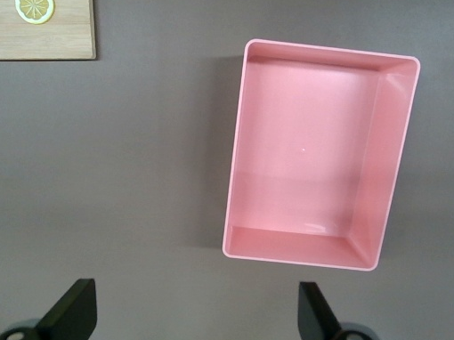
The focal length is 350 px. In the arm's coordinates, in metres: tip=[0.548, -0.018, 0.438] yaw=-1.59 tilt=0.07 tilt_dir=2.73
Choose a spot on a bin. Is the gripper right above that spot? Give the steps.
Bin: pixel (395, 161)
Spot straight below the gripper: (221, 150)
Offset right in the image ≈ 0.257 m
Offset up in the image ≈ -0.005 m
Image right, in the arm's axes = (cos(yaw), sin(yaw)) = (cos(-1.59), sin(-1.59)) = (-0.019, -1.000)
Image up, in the arm's axes = (-sin(yaw), cos(yaw)) = (1.000, -0.019)
Move = offset right × image right + offset up × image up = 0.257 × (-0.019, -1.000) + (-0.005) × (1.000, -0.019) = (-0.010, -0.257) m
New position = tip + move = (0.548, -0.018) + (-0.010, -0.257) = (0.538, -0.275) m
Length of the move = √((-0.010)² + (-0.257)²) = 0.257 m
Lined up (within 0.02 m)? 0.257 ≥ 0.02, so no
